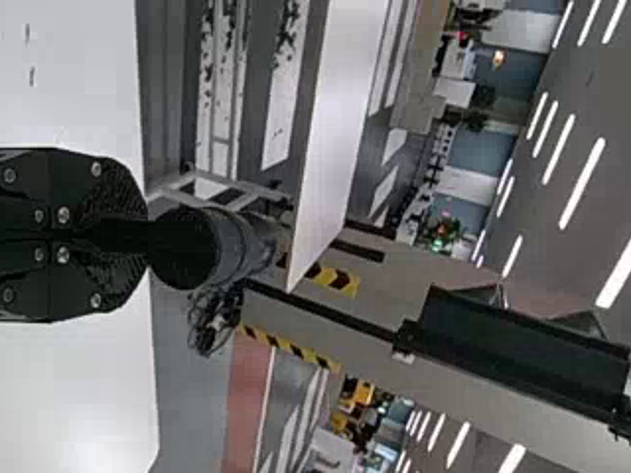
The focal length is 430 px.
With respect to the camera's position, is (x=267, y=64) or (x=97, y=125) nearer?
(x=97, y=125)

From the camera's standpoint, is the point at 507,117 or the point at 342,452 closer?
the point at 342,452

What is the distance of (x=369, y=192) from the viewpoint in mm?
7042

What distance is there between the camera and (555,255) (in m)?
5.989

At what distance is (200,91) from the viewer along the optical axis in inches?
73.19

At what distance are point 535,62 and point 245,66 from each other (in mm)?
12348

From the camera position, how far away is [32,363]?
1.570 feet

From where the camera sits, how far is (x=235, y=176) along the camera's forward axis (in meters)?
2.452

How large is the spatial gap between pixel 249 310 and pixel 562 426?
1.955 m

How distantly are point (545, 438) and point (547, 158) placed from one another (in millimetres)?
7379

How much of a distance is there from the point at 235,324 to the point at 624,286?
3238 mm

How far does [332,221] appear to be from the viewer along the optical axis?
1.666 metres

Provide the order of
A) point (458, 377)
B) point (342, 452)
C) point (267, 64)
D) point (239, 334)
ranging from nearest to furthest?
1. point (267, 64)
2. point (458, 377)
3. point (239, 334)
4. point (342, 452)

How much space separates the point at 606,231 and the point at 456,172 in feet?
30.914

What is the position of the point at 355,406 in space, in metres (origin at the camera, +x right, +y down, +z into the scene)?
(0.978, 4.221, 10.675)

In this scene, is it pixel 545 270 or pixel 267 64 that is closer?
pixel 267 64

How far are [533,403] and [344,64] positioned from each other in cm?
219.4

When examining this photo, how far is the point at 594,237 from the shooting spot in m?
4.867

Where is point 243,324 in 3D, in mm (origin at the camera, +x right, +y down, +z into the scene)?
(-511, 618, 2985)

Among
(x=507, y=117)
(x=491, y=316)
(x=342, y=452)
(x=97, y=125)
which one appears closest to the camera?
(x=97, y=125)

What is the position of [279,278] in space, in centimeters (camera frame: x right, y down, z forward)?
(-24.3, 27.6, 278.5)

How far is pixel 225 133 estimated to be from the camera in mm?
2120

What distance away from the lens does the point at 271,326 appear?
9.577ft
